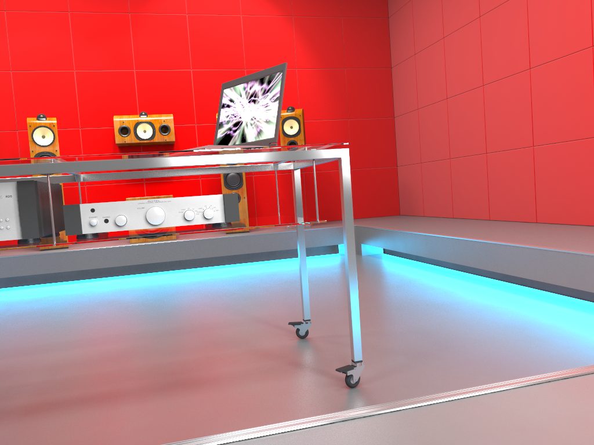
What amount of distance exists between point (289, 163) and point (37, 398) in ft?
3.69

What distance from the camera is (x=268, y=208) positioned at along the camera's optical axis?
4951 mm

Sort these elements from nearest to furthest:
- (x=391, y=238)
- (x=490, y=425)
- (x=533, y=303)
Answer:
1. (x=490, y=425)
2. (x=533, y=303)
3. (x=391, y=238)

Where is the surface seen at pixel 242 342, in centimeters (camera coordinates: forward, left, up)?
(199, 21, -46)

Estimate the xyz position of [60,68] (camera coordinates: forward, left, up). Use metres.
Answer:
(4.44, 2.04, 1.33)

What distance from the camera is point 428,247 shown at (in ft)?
10.4

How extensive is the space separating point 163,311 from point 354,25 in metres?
3.66

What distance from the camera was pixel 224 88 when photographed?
185cm

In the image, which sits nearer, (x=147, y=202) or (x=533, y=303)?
(x=147, y=202)

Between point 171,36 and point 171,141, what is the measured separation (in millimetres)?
990

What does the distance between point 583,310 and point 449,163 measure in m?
2.39

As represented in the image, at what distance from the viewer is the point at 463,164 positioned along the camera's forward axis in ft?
13.6

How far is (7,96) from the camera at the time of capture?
434cm

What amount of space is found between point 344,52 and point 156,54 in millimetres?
1801

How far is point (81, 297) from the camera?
3222 mm

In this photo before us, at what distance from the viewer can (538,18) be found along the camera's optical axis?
3212 mm

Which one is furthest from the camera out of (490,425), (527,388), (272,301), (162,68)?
(162,68)

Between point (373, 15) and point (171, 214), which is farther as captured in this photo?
point (373, 15)

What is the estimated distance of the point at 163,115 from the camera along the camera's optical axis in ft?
14.7

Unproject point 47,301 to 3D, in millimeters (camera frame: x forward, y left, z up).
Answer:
(3183, 1542, -486)

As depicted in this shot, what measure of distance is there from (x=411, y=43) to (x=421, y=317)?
337 cm

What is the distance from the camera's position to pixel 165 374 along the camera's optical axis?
168cm

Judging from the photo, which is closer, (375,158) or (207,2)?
(207,2)
